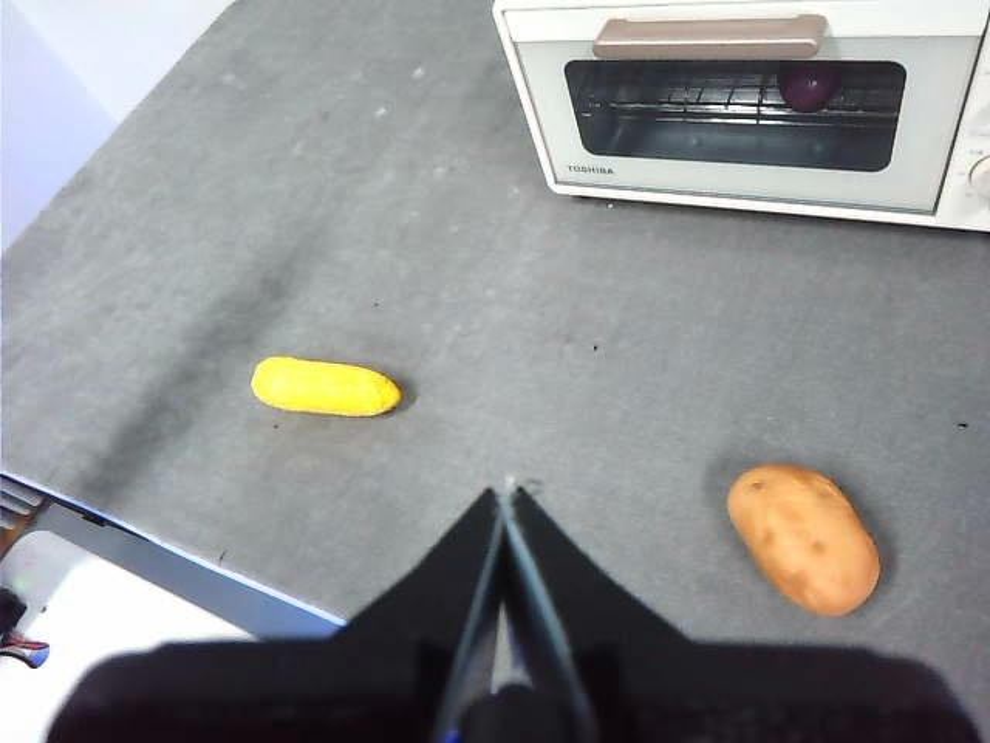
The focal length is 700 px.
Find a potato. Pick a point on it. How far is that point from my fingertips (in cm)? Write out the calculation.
Where the fingertips would meet: pixel (506, 504), depth ~ 13.4 cm
Potato: pixel (802, 533), depth ~ 37.8 cm
Ahead = object depth - fingertip depth = 37.8 - 13.4 = 24.4 cm
Right of the fingertips ~ 15.9 cm
Down from the fingertips ~ 6.2 cm
Distance = sqrt(ahead**2 + right**2 + down**2) = sqrt(24.4**2 + 15.9**2 + 6.2**2) = 29.8 cm
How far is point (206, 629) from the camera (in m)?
0.509
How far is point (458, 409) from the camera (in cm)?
55.0
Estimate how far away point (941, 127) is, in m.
0.431
